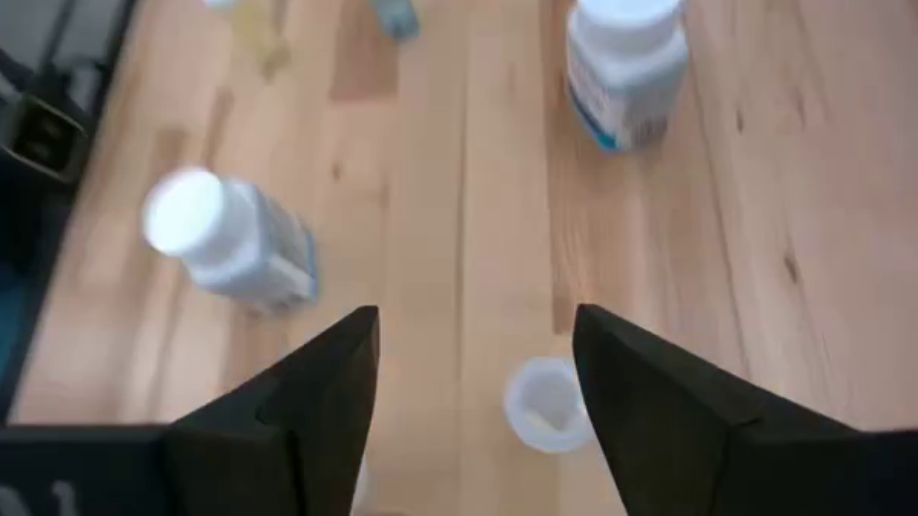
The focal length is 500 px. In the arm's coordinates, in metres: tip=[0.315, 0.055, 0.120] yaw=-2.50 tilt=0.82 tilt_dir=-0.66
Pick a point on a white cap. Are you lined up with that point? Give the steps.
White cap: at (544, 400)
Where the gripper would land if it went straight down: (535, 399)
Gap right in the picture ~ 0.004 m
Gap up in the picture ~ 0.000 m
Picture right, in the arm's axes = (cos(yaw), sin(yaw)) = (cos(-2.50), sin(-2.50)) = (-0.801, -0.598)
Picture up, in the arm's axes = (-sin(yaw), cos(yaw)) = (0.598, -0.801)
Move = gap right * picture right + gap up * picture up = 0.004 * (-0.801, -0.598) + 0.000 * (0.598, -0.801) = (-0.003, -0.002) m
Target = tip + move = (0.315, 0.055) + (-0.003, -0.002) = (0.312, 0.053) m
Distance to move = sqrt((-0.003)**2 + (-0.002)**2) = 0.004 m
Lined up (within 0.02 m)? 0.004 < 0.02, so yes
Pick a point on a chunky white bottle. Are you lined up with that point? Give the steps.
Chunky white bottle: at (627, 37)
Where the gripper would land if it went straight down: (535, 399)
Gap right in the picture ~ 0.051 m
Gap up in the picture ~ 0.119 m
Picture right, in the arm's axes = (cos(yaw), sin(yaw)) = (cos(-2.50), sin(-2.50)) = (-0.801, -0.598)
Picture up, in the arm's axes = (-sin(yaw), cos(yaw)) = (0.598, -0.801)
Move = gap right * picture right + gap up * picture up = 0.051 * (-0.801, -0.598) + 0.119 * (0.598, -0.801) = (0.030, -0.126) m
Target = tip + move = (0.315, 0.055) + (0.030, -0.126) = (0.345, -0.071) m
Distance to move = sqrt(0.030**2 + (-0.126)**2) = 0.130 m
Lined up (within 0.02 m)? 0.130 >= 0.02, so no
